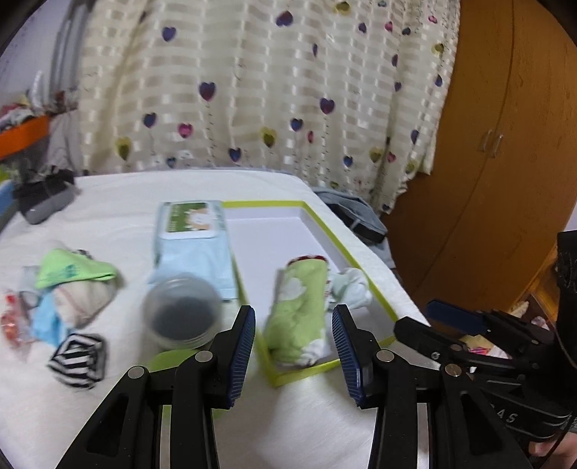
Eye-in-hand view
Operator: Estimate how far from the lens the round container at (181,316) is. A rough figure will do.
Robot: The round container at (181,316) sits 0.17 m from the camera.
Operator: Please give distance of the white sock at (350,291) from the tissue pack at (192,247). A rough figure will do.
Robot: From the white sock at (350,291) to the tissue pack at (192,247) it is 0.17 m.
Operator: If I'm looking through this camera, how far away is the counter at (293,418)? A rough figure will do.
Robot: Measured from the camera, the counter at (293,418) is 0.16 m away.
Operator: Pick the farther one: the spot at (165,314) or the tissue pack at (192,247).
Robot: Of the pair the spot at (165,314) and the tissue pack at (192,247), the one farther out is the tissue pack at (192,247).
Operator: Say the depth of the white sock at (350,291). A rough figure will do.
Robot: In camera coordinates, the white sock at (350,291) has a depth of 0.23 m.
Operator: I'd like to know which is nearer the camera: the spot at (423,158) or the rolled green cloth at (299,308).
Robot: Between the spot at (423,158) and the rolled green cloth at (299,308), the one closer to the camera is the rolled green cloth at (299,308).
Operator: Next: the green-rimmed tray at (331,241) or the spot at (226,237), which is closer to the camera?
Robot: When the green-rimmed tray at (331,241) and the spot at (226,237) are compared by distance to the camera, the closer is the spot at (226,237).
